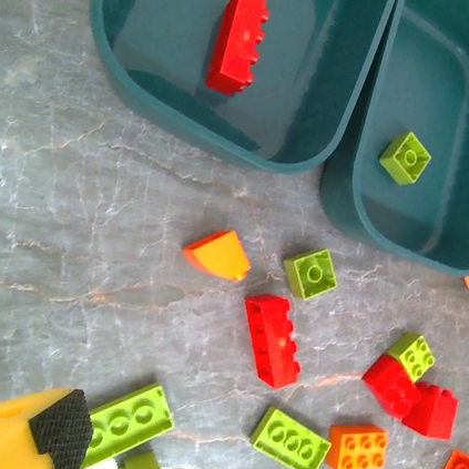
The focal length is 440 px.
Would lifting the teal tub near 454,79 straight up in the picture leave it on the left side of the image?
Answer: no
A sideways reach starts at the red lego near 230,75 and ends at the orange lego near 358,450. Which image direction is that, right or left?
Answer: right
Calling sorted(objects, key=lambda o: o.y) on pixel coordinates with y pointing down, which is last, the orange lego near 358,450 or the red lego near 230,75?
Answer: the orange lego
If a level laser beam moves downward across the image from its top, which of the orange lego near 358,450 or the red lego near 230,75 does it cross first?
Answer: the red lego
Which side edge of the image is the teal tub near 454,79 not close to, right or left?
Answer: left
